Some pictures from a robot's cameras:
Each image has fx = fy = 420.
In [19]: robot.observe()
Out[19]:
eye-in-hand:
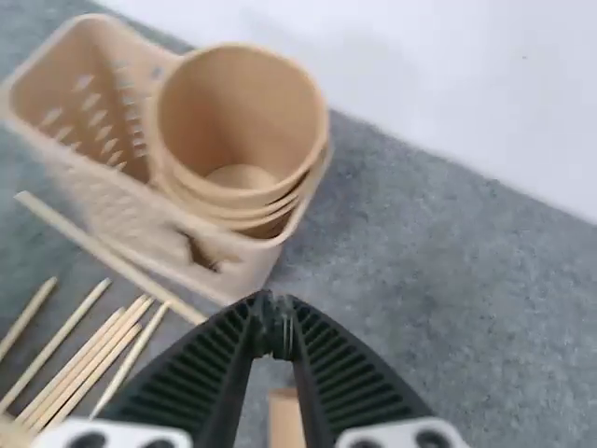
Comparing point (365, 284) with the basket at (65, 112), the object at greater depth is point (365, 284).
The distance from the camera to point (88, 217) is 30.2 centimetres.
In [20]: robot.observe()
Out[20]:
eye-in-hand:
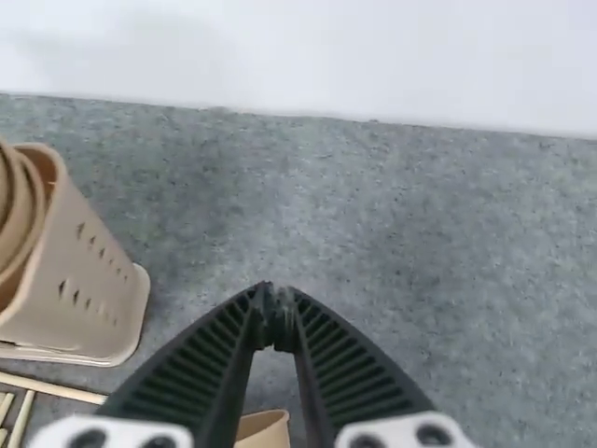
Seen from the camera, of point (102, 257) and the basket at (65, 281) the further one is point (102, 257).
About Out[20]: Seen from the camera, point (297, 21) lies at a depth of 28.8 centimetres.
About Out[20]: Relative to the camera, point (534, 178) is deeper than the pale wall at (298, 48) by 7.3 centimetres.
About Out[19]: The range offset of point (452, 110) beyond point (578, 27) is 9.9 centimetres.
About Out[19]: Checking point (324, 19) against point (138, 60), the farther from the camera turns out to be point (324, 19).
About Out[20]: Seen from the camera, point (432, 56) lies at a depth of 31.6 centimetres.
